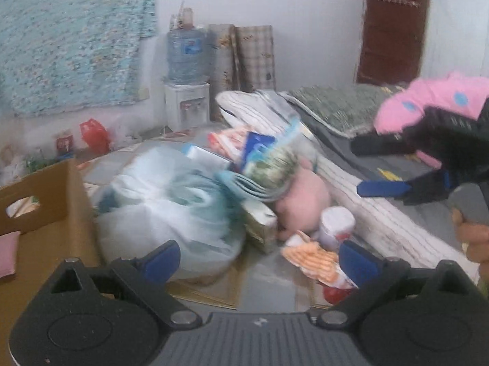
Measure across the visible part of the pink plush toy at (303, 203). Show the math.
Real size ≈ 10.6 cm
Endpoints: (282, 240), (319, 176)
Size in the image = √((319 - 282)² + (240 - 176)²) = 74 px
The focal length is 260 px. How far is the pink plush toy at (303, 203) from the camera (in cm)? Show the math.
Depth = focal length · real size / size in the image = 260 · 10.6 / 74 = 37.2 cm
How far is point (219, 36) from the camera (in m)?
1.549
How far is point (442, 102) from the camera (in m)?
0.550
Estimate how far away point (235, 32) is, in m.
1.608
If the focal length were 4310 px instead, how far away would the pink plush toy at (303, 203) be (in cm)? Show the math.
Depth = focal length · real size / size in the image = 4310 · 10.6 / 74 = 617.4 cm
